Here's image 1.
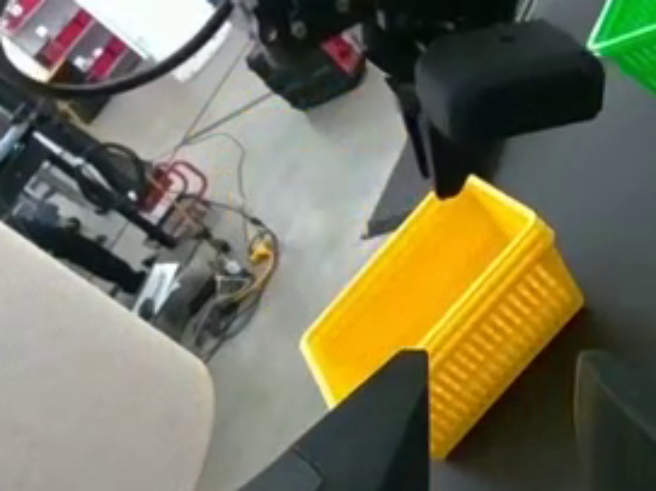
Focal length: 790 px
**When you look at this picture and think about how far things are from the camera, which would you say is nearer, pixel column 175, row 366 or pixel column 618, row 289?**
Pixel column 175, row 366

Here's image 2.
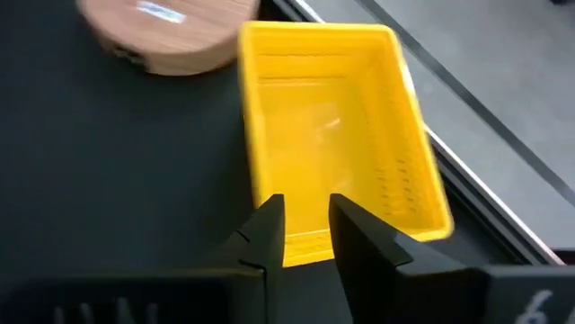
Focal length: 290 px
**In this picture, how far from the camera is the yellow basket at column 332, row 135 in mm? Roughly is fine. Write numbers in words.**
Two hundred fifty-nine millimetres

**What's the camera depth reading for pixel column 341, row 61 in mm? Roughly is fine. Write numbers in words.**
Two hundred forty-nine millimetres

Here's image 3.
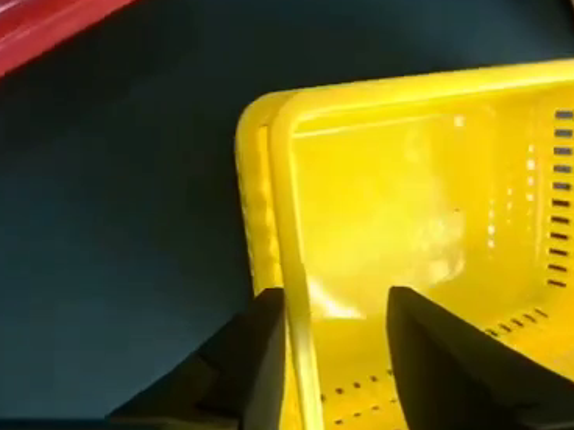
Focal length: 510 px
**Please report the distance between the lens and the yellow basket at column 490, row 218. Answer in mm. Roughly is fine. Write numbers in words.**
One hundred ninety-four millimetres

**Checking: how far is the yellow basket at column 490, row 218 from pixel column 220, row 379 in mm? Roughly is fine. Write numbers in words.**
One hundred fifty-six millimetres

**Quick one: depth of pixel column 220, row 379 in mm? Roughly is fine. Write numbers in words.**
Sixty-seven millimetres

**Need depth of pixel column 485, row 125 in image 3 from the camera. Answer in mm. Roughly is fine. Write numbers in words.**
One hundred eighty-five millimetres

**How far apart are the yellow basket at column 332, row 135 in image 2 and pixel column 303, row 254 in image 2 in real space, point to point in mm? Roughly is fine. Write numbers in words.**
One hundred twenty-three millimetres

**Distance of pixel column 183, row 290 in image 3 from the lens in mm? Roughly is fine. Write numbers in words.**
One hundred seventy millimetres

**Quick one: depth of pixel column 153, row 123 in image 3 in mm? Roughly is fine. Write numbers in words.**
One hundred fifty-six millimetres

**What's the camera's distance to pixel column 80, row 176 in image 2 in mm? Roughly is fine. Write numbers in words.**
Two hundred fourteen millimetres

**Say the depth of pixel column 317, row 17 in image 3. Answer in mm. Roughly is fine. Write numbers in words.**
One hundred seventy-six millimetres

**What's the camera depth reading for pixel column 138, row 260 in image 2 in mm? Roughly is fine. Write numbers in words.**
Two hundred six millimetres

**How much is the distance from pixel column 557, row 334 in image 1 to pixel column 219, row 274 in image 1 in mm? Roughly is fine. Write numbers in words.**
Three thousand one hundred fifty-six millimetres

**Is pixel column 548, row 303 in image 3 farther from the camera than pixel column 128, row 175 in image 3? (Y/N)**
Y

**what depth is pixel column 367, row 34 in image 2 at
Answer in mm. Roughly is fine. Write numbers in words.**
Two hundred twenty-one millimetres

